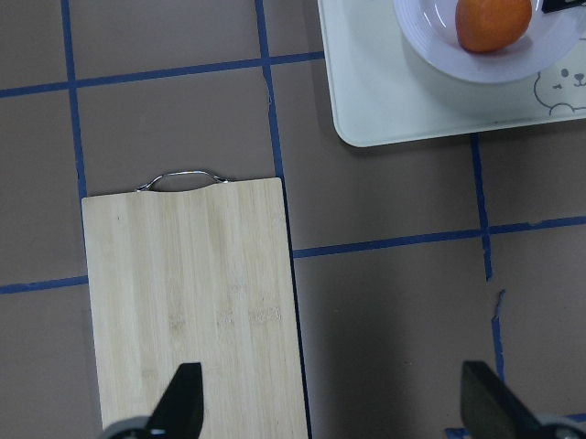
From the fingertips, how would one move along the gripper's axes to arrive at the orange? Shift 0.192m to the right, 0.232m up and 0.321m forward.
